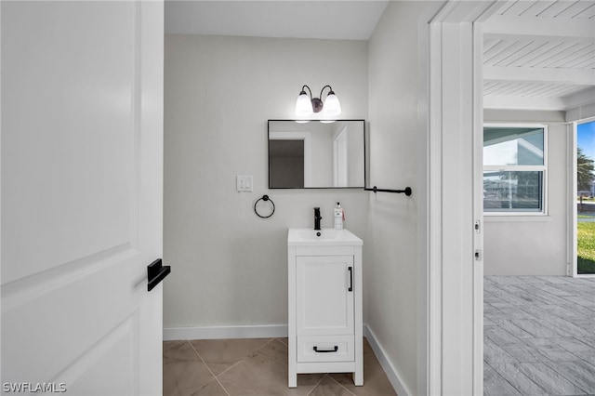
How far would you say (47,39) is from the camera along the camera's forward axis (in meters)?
0.46

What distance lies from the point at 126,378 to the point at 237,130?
1.76 metres

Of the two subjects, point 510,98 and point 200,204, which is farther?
point 510,98

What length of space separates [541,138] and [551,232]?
4.32 ft

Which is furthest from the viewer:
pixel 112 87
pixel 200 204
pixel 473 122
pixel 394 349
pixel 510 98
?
pixel 510 98

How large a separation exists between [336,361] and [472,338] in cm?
76

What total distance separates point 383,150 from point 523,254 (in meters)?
3.38

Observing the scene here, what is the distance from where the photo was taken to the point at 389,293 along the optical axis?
1.78m

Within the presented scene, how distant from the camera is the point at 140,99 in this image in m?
0.76

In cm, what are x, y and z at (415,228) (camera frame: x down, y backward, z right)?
(15, -140, 59)

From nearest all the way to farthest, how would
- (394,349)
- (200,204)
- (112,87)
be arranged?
(112,87), (394,349), (200,204)

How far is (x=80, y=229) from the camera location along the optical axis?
0.54m

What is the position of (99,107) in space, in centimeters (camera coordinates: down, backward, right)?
(-19, -59, -41)

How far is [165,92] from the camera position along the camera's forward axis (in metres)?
2.11

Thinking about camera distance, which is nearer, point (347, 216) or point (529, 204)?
point (347, 216)

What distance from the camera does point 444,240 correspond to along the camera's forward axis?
4.03 ft

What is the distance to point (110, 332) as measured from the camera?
2.06ft

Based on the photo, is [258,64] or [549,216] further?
[549,216]

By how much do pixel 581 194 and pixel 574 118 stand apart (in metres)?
1.04

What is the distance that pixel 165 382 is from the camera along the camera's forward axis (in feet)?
5.47

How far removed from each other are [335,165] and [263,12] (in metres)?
1.17

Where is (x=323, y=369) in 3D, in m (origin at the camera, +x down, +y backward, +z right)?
(1.00, -1.64, 0.15)

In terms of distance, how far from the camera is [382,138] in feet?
6.19
